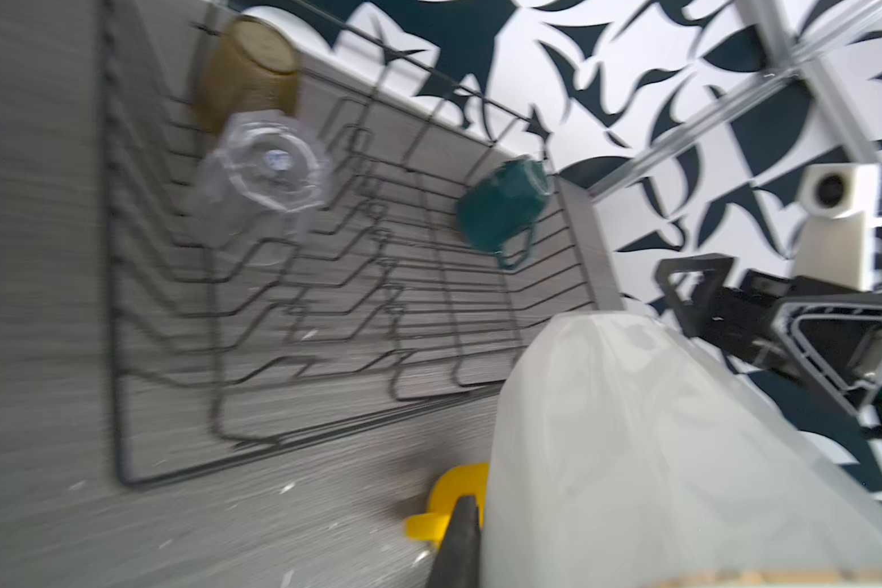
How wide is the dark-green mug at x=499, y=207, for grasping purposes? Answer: 9.7 cm
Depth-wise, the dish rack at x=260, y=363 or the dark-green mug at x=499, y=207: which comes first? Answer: the dish rack
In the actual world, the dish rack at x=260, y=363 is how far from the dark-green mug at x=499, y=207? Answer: 29.3 cm
